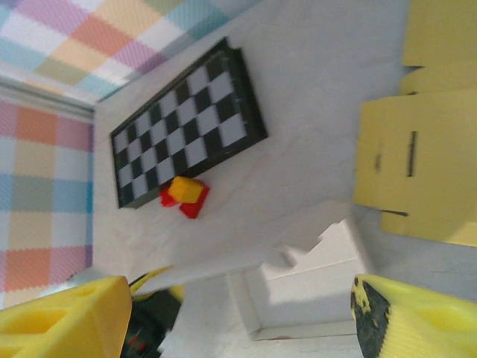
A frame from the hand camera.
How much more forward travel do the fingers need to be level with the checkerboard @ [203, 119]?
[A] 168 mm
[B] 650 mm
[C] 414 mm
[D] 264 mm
[C] 414 mm
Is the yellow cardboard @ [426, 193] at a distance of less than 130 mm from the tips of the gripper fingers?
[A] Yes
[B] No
[B] No
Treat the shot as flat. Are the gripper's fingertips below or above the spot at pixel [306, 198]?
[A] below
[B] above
[A] below
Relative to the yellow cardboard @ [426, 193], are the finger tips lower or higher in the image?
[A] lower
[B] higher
[A] lower
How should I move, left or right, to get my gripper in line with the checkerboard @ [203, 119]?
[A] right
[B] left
[B] left
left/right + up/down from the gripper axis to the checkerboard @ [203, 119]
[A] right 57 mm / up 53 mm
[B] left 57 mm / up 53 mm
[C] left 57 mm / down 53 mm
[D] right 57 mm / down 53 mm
[C] left 57 mm / down 53 mm
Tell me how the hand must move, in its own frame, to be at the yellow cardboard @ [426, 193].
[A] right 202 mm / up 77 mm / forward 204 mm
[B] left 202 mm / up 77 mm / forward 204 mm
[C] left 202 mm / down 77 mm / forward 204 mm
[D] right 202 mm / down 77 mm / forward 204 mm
[D] right 202 mm / down 77 mm / forward 204 mm
